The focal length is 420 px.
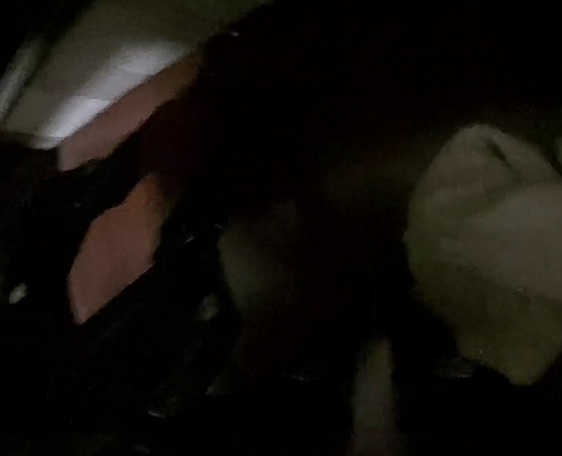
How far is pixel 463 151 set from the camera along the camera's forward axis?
124 mm

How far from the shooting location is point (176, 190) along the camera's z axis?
228 millimetres

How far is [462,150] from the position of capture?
0.12m

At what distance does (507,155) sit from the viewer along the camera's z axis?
4.61 inches

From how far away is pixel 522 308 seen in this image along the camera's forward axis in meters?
0.11

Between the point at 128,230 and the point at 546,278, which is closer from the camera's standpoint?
the point at 546,278

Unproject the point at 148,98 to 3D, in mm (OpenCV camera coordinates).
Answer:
(-84, -76, 245)

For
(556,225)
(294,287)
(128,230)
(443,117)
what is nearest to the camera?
(556,225)

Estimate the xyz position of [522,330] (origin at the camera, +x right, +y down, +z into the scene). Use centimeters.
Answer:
(7.3, 3.4, 11.4)

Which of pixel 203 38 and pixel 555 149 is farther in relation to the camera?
pixel 203 38

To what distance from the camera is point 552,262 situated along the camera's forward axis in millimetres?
107

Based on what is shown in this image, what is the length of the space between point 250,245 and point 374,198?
67mm

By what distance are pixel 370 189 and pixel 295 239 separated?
0.135ft

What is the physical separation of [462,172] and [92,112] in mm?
266

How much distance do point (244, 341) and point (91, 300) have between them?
178 millimetres

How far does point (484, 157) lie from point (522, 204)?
0.065 feet

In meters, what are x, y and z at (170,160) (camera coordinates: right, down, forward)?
(-0.063, -0.036, 0.230)

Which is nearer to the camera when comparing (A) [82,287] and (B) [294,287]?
(B) [294,287]

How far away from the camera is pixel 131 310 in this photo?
0.15 meters

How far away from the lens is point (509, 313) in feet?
0.38

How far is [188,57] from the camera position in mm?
218

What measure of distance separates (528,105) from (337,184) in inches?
3.06

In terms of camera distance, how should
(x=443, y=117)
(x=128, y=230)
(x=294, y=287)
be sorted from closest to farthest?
(x=443, y=117) < (x=294, y=287) < (x=128, y=230)
